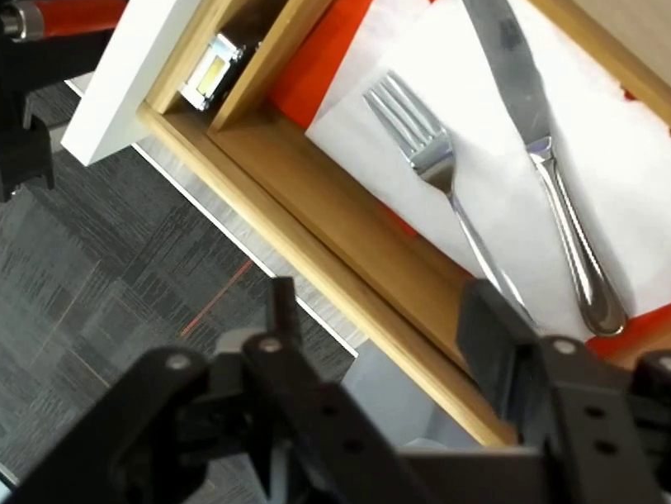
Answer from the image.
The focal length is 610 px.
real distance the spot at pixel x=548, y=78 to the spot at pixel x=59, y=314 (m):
1.74
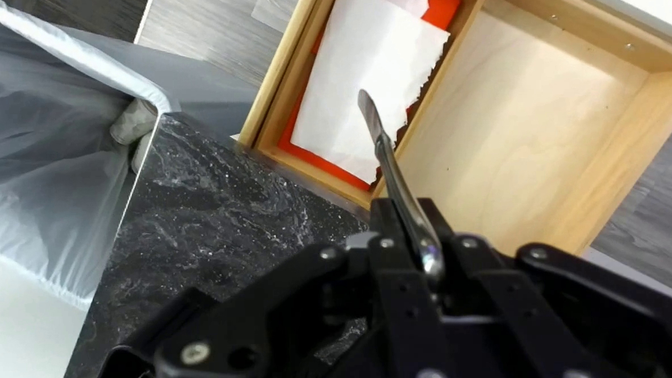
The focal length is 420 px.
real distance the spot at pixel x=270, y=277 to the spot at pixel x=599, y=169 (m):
0.47
